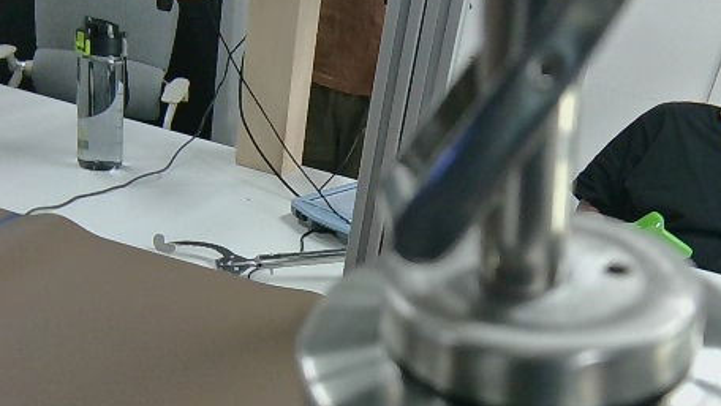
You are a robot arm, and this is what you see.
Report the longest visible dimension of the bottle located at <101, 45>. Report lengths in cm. About 23.6 centimetres
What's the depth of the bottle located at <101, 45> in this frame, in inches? About 43.8 inches
